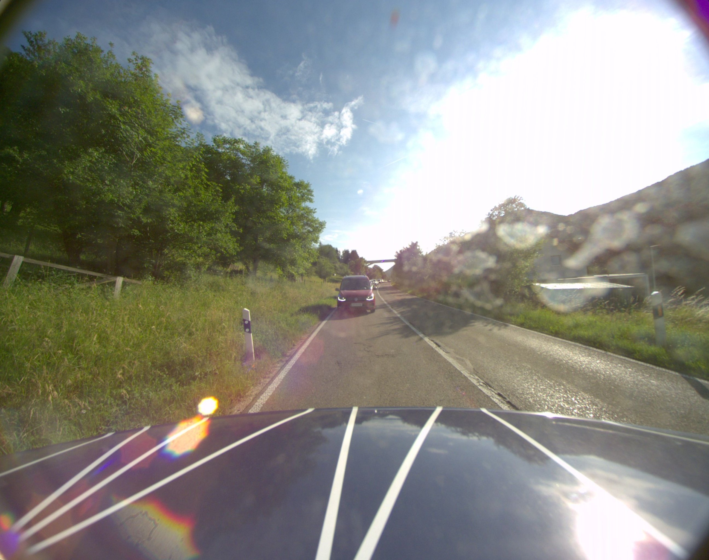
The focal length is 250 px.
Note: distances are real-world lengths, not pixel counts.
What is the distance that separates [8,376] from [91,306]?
2417 millimetres

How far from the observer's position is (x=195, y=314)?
7.00m

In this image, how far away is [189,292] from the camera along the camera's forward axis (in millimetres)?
9023

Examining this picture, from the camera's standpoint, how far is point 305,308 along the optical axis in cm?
1178

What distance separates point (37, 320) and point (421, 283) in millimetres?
31044

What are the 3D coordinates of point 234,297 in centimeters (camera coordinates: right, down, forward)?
(-538, 65, 1107)

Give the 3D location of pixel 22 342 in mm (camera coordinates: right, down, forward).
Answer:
(-4986, 886, 3720)

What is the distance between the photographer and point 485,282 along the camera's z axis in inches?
576

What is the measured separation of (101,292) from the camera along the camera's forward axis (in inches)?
254

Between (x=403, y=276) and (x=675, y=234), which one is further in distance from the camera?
(x=403, y=276)

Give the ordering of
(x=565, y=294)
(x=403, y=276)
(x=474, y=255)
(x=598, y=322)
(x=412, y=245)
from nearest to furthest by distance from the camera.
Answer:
(x=598, y=322), (x=565, y=294), (x=474, y=255), (x=403, y=276), (x=412, y=245)

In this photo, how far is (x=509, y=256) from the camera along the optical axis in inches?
543

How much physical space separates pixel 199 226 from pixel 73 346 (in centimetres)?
713

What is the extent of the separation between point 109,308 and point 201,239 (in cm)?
368

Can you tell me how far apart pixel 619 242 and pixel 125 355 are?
45.7 meters

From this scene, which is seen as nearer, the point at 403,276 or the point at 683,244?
the point at 683,244

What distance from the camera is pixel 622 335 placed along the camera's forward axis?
533 cm

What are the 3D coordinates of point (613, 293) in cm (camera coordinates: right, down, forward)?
(1073, 46, 1038)

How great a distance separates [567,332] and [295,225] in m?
17.9

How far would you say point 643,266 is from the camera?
95.0ft

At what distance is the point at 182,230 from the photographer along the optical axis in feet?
27.0

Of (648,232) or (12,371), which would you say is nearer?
(12,371)

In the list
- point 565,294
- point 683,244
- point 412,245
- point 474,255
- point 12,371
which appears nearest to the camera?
point 12,371
